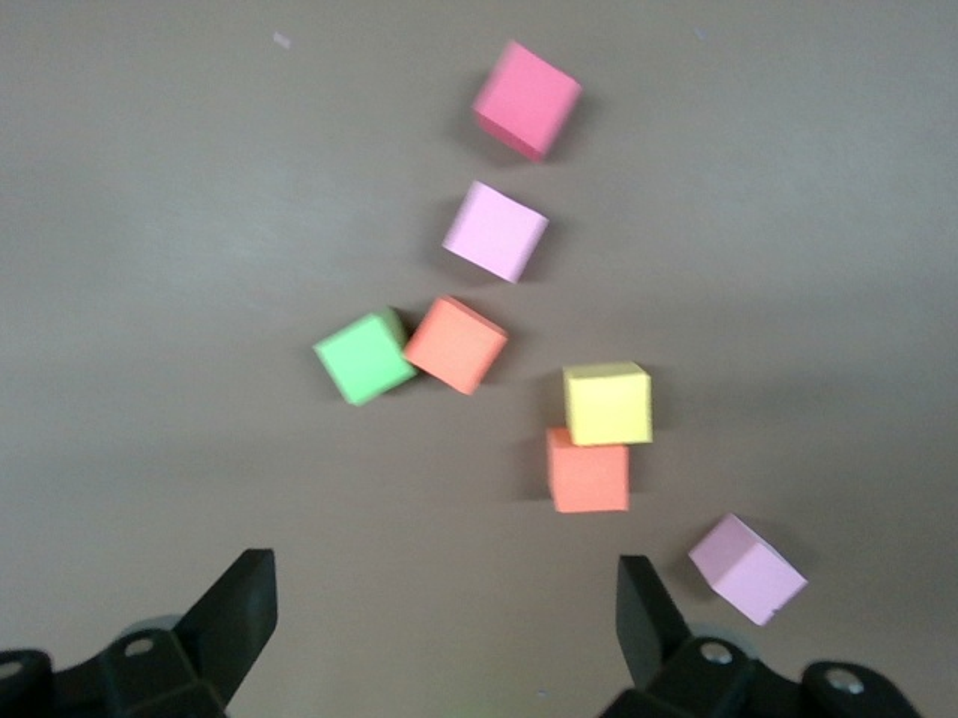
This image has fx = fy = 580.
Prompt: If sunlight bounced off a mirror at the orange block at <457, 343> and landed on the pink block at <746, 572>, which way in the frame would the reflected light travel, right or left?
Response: right

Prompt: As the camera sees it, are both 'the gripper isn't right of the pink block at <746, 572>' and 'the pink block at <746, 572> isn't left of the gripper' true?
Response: yes

